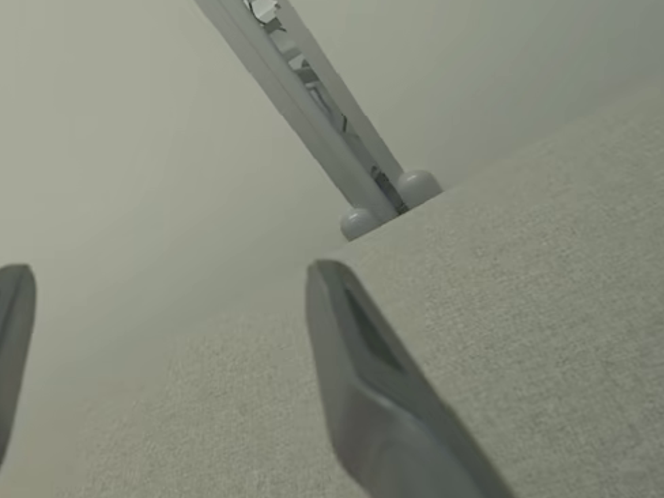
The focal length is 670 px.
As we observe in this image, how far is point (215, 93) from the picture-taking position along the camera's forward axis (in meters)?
0.691

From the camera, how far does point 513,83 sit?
72.7 centimetres

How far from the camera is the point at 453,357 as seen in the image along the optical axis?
1.072ft

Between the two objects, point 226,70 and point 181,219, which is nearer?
point 226,70

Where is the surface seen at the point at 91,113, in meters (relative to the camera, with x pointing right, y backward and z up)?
(-0.259, -0.690, 0.146)

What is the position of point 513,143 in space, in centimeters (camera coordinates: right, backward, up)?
(18.5, -76.2, 11.2)

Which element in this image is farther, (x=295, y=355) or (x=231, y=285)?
(x=231, y=285)

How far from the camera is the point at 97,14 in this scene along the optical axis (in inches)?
24.92

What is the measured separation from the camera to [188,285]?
0.820 metres

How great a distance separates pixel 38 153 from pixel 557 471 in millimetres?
629

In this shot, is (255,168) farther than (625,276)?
Yes

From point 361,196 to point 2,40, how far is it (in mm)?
431

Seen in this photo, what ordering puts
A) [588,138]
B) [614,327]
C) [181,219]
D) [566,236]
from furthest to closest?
[181,219] > [588,138] > [566,236] > [614,327]

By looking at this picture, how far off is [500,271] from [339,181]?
0.419 m

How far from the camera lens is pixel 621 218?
0.347 m

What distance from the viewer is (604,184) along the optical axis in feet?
1.233

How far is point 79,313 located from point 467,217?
0.580 meters

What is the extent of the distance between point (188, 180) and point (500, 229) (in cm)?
43.3

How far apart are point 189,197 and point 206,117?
0.101 meters

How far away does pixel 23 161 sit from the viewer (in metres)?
0.711

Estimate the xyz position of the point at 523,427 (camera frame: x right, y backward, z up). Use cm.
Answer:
(6.7, -27.9, -6.5)

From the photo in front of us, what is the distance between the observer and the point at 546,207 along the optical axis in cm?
38.4

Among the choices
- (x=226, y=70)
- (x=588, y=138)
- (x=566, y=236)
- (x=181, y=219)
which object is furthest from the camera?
(x=181, y=219)
